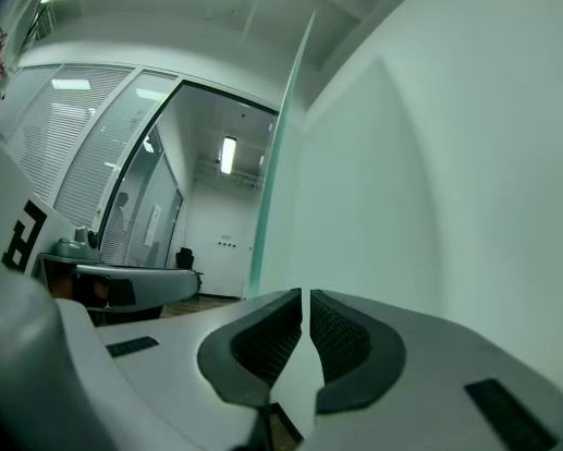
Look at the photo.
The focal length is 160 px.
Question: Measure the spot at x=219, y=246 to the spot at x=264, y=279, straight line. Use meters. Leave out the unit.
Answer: 3.713

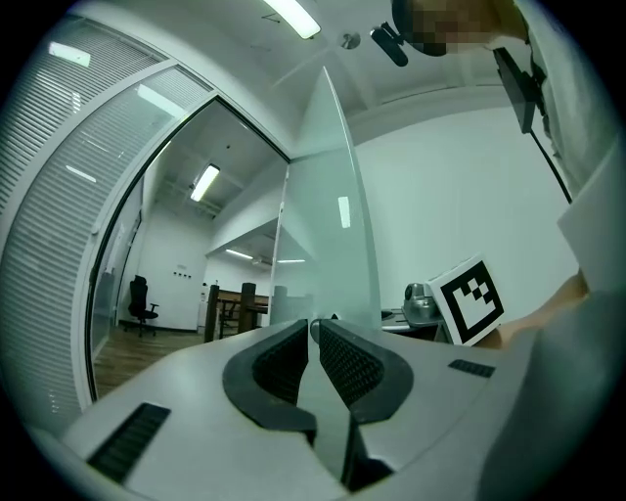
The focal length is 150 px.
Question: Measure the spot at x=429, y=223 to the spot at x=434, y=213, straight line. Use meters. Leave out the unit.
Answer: 0.075

